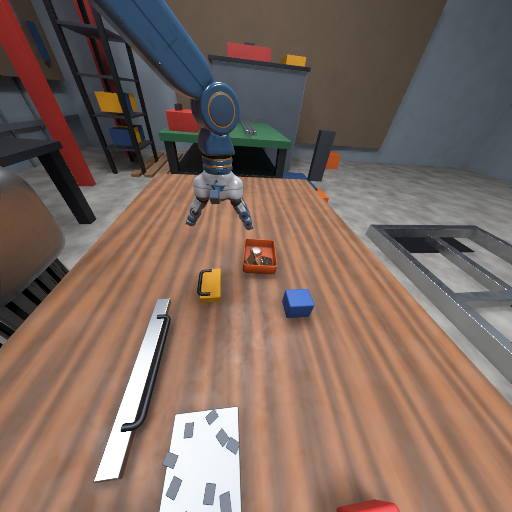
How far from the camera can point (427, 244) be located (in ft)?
7.606

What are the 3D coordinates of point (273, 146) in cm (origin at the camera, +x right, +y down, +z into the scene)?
(21.0, -131.3, 221.1)

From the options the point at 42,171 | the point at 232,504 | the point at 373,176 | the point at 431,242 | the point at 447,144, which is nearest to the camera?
the point at 232,504

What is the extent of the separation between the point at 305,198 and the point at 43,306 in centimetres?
104.6

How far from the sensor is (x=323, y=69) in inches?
162.23

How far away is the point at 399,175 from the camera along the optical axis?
15.731 ft

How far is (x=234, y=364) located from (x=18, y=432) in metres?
0.321

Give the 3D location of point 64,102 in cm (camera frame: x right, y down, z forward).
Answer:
(-407.8, -326.8, 392.8)

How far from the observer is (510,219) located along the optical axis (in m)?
3.165

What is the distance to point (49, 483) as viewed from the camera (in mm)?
237

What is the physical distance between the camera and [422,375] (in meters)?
0.370

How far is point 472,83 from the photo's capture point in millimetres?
4712

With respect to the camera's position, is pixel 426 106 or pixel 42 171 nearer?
pixel 42 171

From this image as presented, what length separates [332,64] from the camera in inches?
160.78

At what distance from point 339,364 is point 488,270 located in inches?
114.86

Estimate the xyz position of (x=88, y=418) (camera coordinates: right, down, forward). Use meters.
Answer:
(-0.259, 0.252, 0.286)

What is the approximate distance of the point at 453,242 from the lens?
2405 mm

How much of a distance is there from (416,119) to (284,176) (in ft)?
16.172

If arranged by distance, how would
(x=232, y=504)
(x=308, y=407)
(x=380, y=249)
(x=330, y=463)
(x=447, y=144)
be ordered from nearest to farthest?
(x=232, y=504) < (x=330, y=463) < (x=308, y=407) < (x=380, y=249) < (x=447, y=144)

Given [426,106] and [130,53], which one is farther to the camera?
[426,106]

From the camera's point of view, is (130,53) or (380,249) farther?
(130,53)

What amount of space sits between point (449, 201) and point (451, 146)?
383.4 centimetres

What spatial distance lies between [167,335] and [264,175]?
245.8 centimetres
